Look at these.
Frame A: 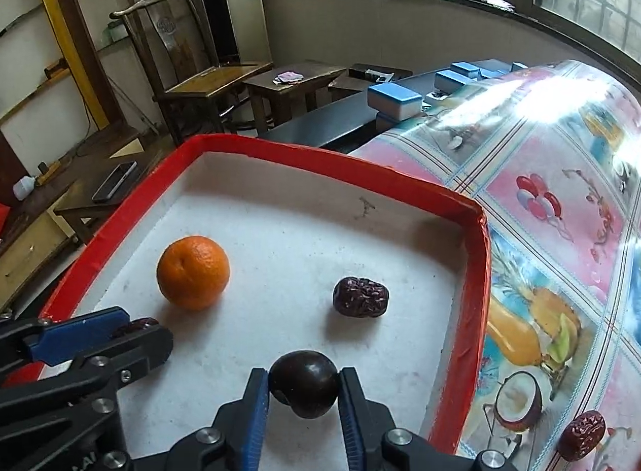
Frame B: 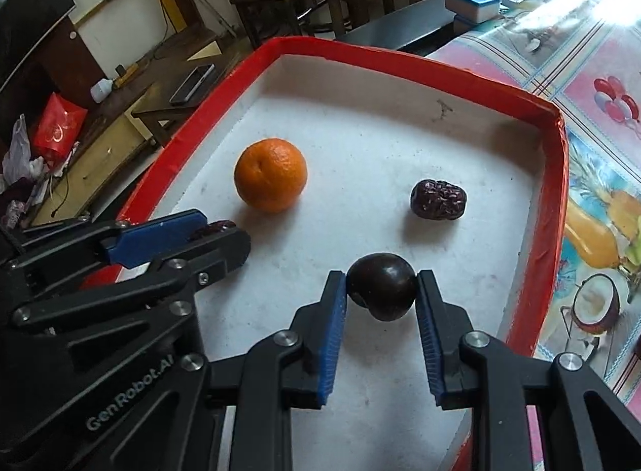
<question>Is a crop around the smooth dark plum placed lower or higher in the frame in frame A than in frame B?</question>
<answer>lower</answer>
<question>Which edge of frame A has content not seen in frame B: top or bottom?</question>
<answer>top</answer>
